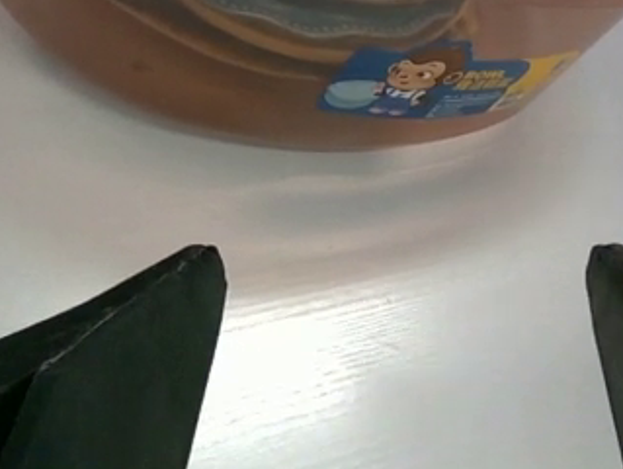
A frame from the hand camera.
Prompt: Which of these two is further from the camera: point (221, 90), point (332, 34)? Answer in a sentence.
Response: Point (221, 90) is deeper.

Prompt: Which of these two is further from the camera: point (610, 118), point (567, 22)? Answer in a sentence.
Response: Point (610, 118) is deeper.

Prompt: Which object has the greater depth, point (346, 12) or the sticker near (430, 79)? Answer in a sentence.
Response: It would be the sticker near (430, 79).

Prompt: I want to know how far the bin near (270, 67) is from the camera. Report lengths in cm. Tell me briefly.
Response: 32.7 centimetres, roughly.

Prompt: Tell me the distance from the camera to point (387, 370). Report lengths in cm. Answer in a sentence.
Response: Point (387, 370) sits about 35.1 centimetres away.

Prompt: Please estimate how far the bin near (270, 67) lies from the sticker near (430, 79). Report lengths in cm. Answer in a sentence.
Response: It comes to 7.3 centimetres.

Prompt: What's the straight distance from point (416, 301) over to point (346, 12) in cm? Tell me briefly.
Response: Somewhere around 15.1 centimetres.

